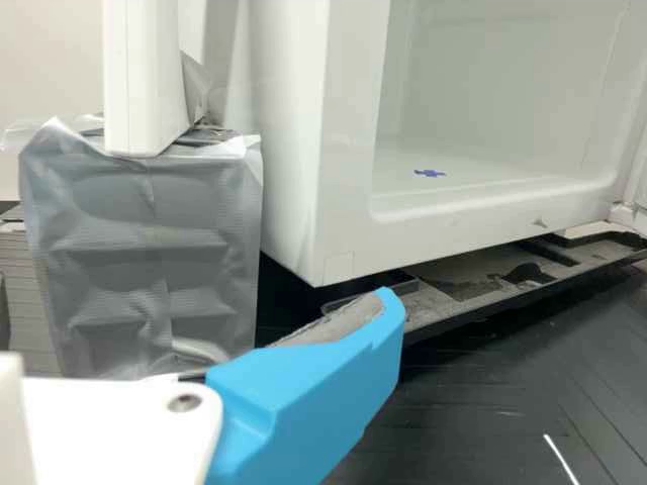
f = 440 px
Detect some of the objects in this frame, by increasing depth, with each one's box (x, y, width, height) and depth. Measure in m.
gray tape-wrapped box: [20, 119, 242, 260], 0.198 m
white mini fridge: [180, 0, 467, 286], 0.562 m

